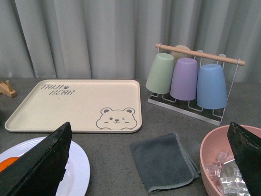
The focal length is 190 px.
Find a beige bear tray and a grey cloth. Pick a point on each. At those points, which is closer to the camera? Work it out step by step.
Beige bear tray: pixel (75, 106), depth ≈ 61.5 cm
Grey cloth: pixel (166, 160), depth ≈ 42.4 cm
Comparison: 42.4 < 61.5
Answer: grey cloth
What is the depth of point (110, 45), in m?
0.699
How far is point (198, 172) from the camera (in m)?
0.400
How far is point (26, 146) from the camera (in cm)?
42.8
